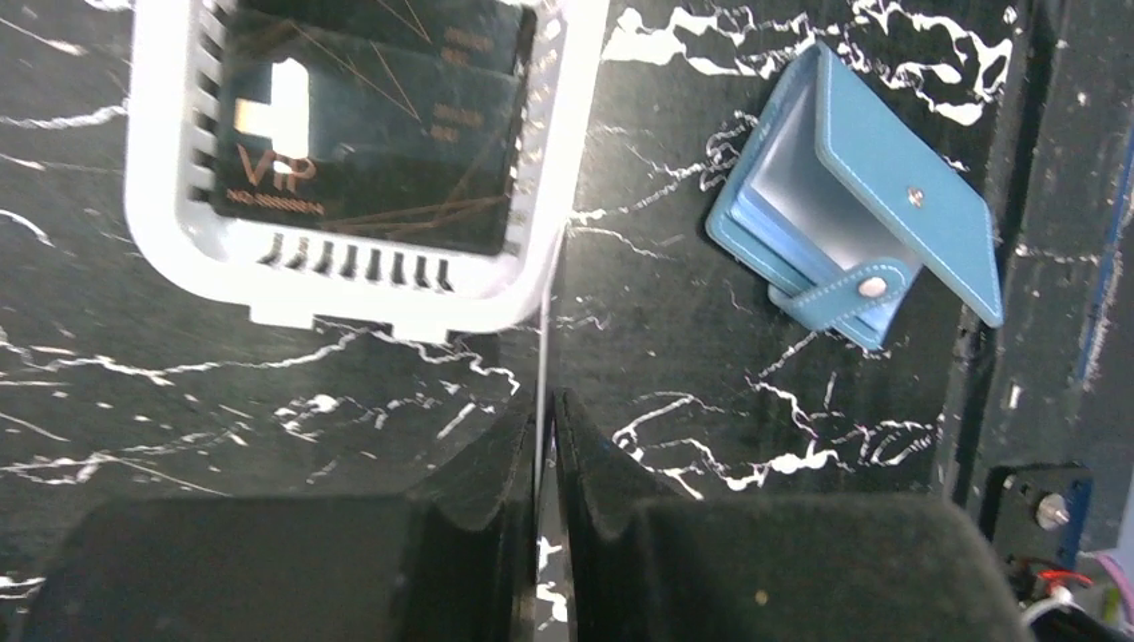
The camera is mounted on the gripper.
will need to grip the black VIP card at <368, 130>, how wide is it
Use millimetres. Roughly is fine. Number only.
56
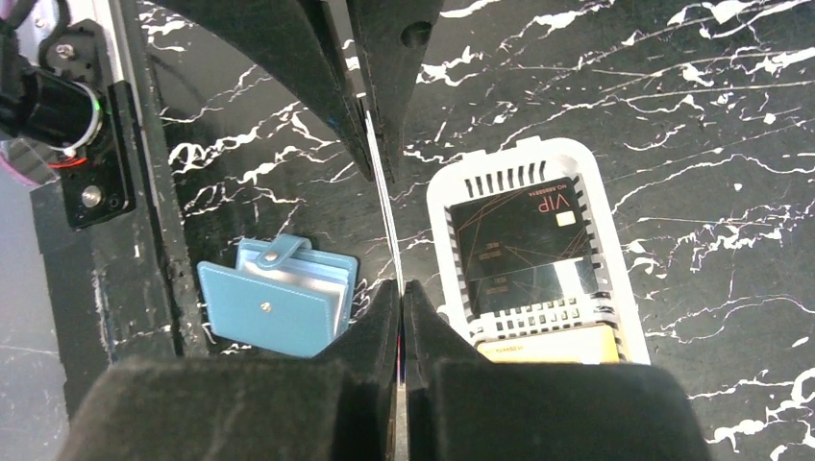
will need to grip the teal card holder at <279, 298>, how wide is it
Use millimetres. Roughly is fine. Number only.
111
